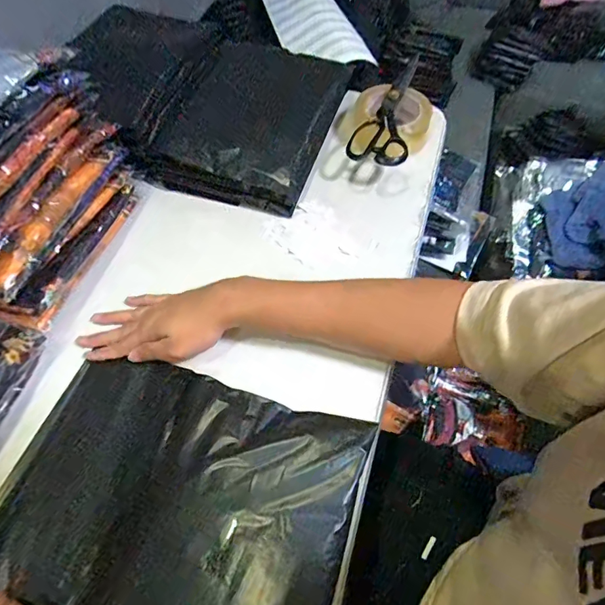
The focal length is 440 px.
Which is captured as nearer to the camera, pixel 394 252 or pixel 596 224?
pixel 394 252

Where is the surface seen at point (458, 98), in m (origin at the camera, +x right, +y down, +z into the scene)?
(0.437, -0.566, 1.201)

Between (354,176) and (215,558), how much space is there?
49.6cm

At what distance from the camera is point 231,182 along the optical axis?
23.23 inches

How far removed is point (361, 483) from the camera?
0.409 m

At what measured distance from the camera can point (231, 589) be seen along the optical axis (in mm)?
363

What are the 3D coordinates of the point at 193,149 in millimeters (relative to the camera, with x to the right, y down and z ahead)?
(-144, -203, 589)

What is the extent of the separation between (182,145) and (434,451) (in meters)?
0.547

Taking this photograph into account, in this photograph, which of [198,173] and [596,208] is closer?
[198,173]

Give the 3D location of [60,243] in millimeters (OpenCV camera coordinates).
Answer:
(-270, -66, 505)

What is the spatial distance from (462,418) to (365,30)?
0.966 metres

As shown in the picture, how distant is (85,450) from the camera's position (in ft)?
1.471

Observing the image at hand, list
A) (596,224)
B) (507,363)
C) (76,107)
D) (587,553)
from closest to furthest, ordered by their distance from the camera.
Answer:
1. (587,553)
2. (507,363)
3. (76,107)
4. (596,224)

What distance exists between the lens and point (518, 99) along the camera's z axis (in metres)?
1.185

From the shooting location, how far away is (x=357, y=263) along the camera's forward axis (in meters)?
0.560

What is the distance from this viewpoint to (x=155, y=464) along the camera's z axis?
427mm

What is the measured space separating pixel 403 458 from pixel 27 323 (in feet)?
1.681

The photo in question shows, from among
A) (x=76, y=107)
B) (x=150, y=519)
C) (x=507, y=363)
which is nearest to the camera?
(x=507, y=363)

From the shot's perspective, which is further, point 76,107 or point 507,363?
point 76,107

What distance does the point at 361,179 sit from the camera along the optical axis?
2.078 feet

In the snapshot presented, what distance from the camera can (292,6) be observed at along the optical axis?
1.077 meters

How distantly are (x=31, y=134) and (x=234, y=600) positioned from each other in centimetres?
46.8

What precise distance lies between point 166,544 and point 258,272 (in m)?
0.321
